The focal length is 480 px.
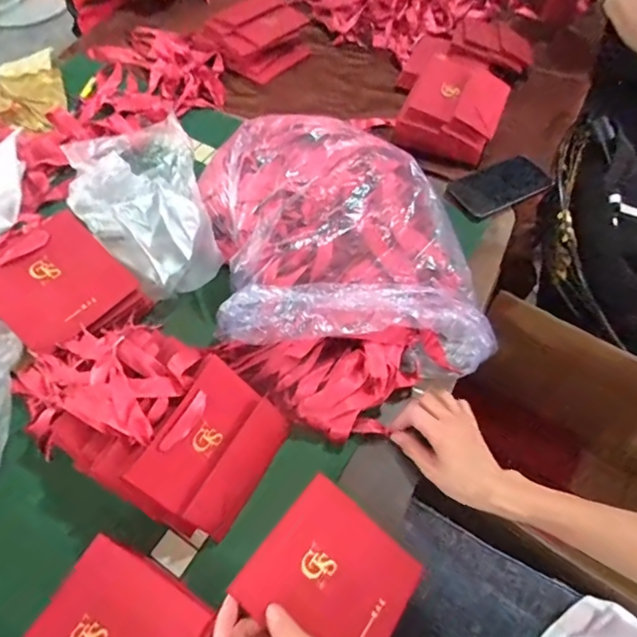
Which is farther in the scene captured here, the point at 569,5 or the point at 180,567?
the point at 569,5

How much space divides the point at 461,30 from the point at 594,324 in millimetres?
574

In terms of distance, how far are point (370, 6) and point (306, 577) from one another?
100.8 cm

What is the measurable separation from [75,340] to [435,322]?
40.3cm

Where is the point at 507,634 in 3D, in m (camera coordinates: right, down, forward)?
(0.191, 0.319, 0.492)

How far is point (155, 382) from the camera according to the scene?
1.515ft

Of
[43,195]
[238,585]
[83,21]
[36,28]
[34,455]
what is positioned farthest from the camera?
[36,28]

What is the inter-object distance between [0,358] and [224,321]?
11.21 inches

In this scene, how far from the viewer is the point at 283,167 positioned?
1.862 ft

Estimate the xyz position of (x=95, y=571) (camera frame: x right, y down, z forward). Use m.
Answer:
(-0.210, 0.239, 0.458)

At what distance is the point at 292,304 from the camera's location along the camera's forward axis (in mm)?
535

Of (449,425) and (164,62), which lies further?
(164,62)

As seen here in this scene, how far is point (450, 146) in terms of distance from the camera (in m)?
0.758

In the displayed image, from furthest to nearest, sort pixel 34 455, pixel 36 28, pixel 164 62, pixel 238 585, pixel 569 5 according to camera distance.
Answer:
pixel 36 28
pixel 569 5
pixel 164 62
pixel 34 455
pixel 238 585

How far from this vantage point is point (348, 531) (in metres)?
0.476

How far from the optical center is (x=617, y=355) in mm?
713

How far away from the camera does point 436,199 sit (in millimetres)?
600

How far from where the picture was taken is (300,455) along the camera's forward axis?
59.8 centimetres

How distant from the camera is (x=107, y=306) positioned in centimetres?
58.1

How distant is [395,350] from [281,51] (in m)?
0.661

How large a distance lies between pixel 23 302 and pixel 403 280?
436mm

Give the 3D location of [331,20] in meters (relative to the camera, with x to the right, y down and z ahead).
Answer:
(0.026, -0.604, 0.964)

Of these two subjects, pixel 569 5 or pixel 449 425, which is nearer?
pixel 449 425
